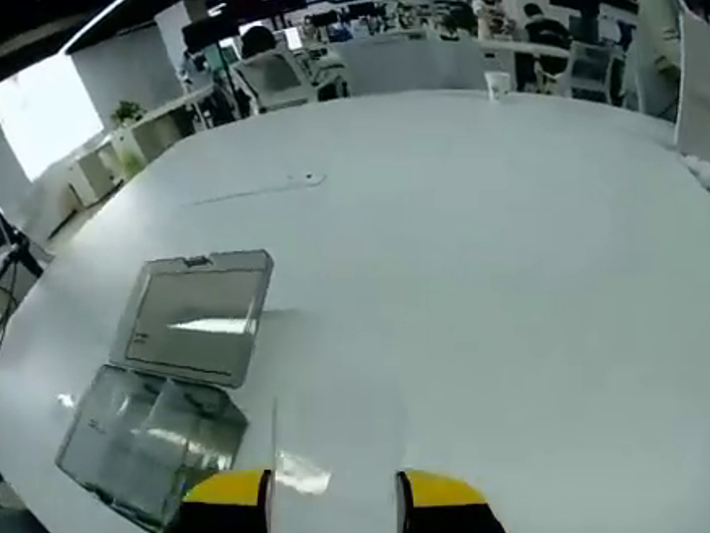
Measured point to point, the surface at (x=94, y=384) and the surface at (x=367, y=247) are 0.32 m apart.
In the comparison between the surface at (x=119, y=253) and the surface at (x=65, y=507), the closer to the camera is the surface at (x=65, y=507).
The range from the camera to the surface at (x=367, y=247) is 0.39 m.
